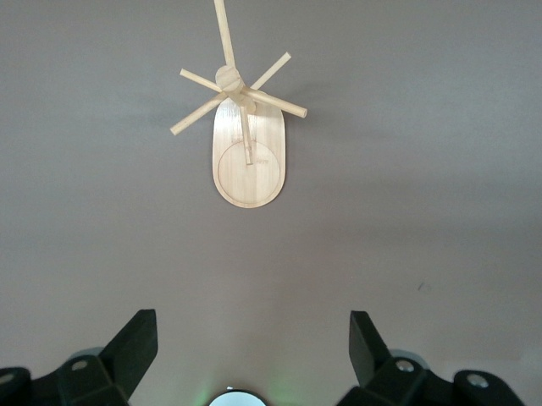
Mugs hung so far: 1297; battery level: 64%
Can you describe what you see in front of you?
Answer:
I see a pale wooden rack with several pegs sticking out in different directions and a rounded base with a circle marked on it. The surface around it is plain grey, and black gripper fingers show at the lower left and lower right.
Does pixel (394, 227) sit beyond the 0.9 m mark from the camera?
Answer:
No.
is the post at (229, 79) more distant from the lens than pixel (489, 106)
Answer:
No.
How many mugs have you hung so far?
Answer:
1297 mugs
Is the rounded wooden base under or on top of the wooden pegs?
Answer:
Under
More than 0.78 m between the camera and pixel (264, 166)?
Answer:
No.
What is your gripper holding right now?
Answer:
Nothing, it's empty
